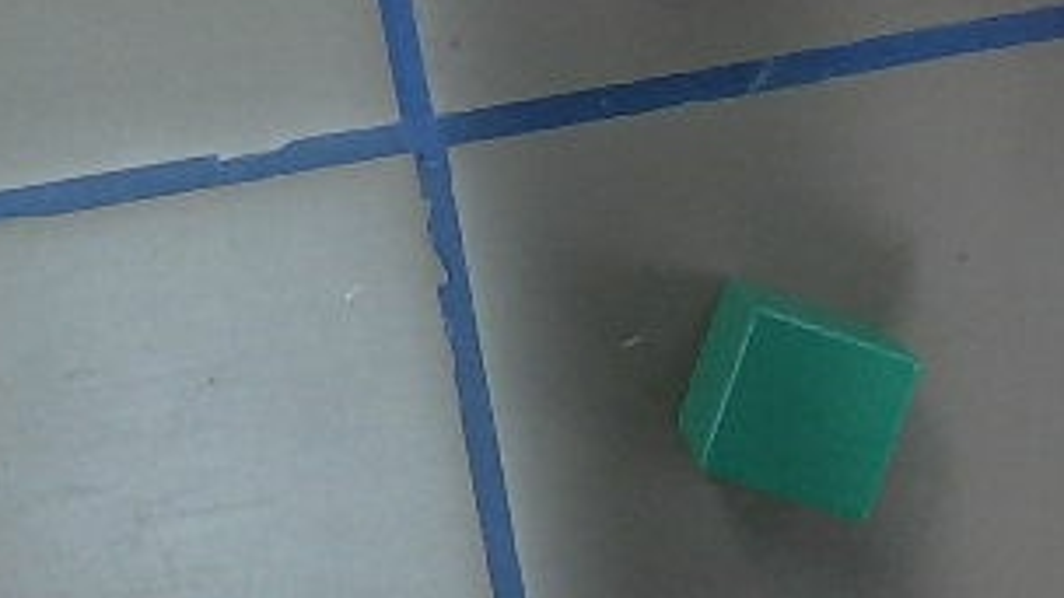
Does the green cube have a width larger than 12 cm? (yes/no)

no

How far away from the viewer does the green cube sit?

around 45.2 cm

